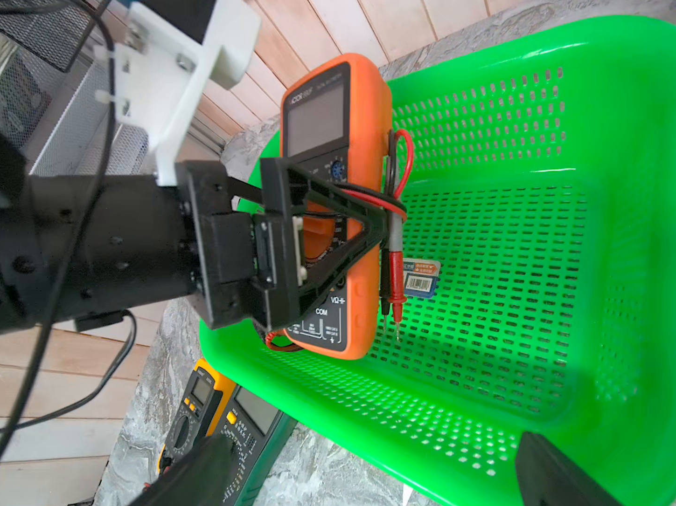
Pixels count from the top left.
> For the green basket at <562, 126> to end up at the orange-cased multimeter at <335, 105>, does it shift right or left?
left
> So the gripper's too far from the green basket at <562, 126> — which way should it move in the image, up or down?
up
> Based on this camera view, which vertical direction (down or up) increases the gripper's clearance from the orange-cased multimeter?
down
